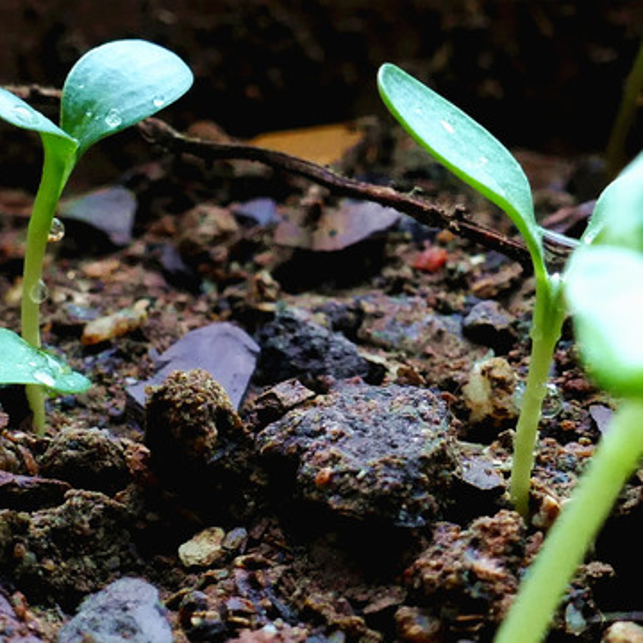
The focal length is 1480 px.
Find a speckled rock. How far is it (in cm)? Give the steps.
Pixel: (367, 452)
Edges: (258, 442), (458, 461)
Apparent size = sqrt((458 - 258)**2 + (461 - 442)**2) = 201 px
Physical size ~ 2.2 cm
Distance = focal length * physical size / apparent size = 1480 * 2.2 / 201 = 16.2 cm
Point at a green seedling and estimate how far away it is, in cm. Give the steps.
Pixel: (520, 211)
Edges: (399, 68), (527, 511)
Apparent size = sqrt((527 - 399)**2 + (511 - 68)**2) = 461 px
Physical size ~ 4.9 cm
Distance = focal length * physical size / apparent size = 1480 * 4.9 / 461 = 15.7 cm
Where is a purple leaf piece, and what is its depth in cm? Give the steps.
Pixel: (209, 358)
Edges: (127, 388), (258, 349)
Apparent size = sqrt((258 - 127)**2 + (388 - 349)**2) = 137 px
Physical size ~ 1.8 cm
Distance = focal length * physical size / apparent size = 1480 * 1.8 / 137 = 19.4 cm
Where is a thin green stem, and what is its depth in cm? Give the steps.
Pixel: (36, 265)
Edges: (33, 425), (47, 147)
Apparent size = sqrt((47 - 33)**2 + (425 - 147)**2) = 278 px
Physical size ~ 3.4 cm
Distance = focal length * physical size / apparent size = 1480 * 3.4 / 278 = 18.1 cm
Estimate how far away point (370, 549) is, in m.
0.16
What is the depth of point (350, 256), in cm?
21.8
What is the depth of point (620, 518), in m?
0.16
